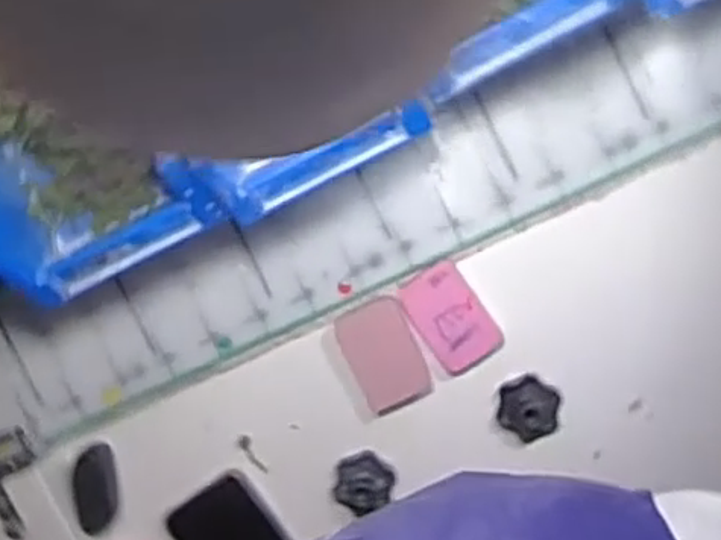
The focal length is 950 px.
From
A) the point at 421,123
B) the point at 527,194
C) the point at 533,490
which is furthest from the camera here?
the point at 527,194

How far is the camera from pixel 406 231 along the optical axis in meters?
0.65

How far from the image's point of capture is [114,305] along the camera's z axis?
67.5 cm

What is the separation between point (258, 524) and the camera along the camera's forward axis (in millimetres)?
692

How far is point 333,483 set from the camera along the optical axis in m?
0.69

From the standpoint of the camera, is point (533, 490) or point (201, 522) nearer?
point (533, 490)

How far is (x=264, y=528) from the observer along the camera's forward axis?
69.1cm

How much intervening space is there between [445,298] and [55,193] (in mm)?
265

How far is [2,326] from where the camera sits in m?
0.68

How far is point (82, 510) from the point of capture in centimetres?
68.6

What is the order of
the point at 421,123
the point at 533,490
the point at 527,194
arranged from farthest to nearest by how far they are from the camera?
the point at 527,194 → the point at 421,123 → the point at 533,490

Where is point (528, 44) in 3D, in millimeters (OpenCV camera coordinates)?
(90, -120, 507)

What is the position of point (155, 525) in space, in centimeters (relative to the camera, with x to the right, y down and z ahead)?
(-15.1, 18.9, 70.3)

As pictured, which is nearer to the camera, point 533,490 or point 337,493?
point 533,490

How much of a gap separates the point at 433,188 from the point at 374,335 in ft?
0.36

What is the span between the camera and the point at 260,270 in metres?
0.67

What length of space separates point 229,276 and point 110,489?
18.1cm

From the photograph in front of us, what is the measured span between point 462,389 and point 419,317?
2.58 inches

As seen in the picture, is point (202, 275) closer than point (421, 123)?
No

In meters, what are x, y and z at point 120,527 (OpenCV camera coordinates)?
(-0.176, 0.189, 0.698)

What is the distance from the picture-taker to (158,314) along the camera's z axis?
0.68 metres

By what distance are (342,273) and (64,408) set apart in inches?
8.96

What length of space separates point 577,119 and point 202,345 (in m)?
0.30
